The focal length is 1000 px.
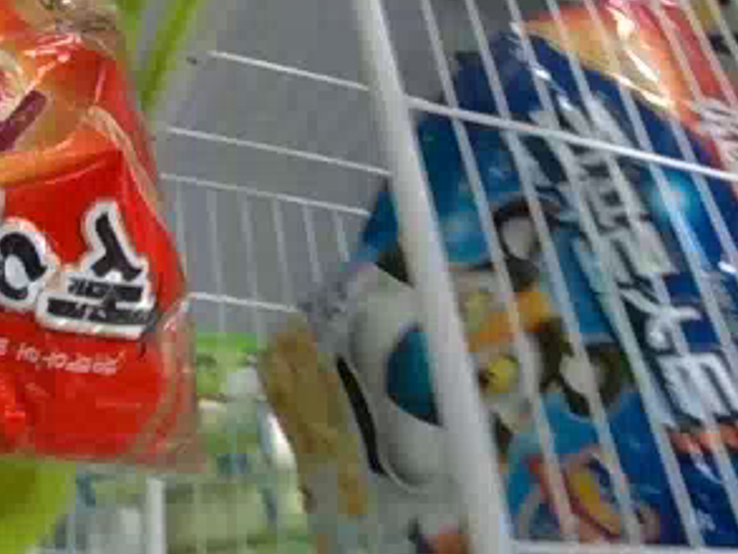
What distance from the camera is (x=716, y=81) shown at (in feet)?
1.63

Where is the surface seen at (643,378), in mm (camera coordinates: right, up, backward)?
(112, -41, -431)

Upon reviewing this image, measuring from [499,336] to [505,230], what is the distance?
52 mm

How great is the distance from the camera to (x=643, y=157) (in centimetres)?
45.8

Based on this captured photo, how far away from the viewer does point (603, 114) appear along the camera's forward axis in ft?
1.57

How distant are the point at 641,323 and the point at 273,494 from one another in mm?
428

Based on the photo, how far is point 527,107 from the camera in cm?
48.6

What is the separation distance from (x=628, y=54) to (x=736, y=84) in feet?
0.18

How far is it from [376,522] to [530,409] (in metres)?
0.10

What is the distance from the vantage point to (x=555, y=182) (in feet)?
1.59

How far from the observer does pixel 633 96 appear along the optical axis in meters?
0.48

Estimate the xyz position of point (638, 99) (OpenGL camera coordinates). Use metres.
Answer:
(0.127, 0.085, -0.483)

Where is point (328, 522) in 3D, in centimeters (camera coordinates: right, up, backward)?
(-2.3, -13.1, -54.6)

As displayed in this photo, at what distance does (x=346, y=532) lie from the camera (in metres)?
0.53

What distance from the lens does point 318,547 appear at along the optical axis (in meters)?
0.56

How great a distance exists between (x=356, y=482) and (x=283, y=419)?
0.08m

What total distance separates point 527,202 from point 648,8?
0.12 meters

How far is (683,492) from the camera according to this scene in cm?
39.0
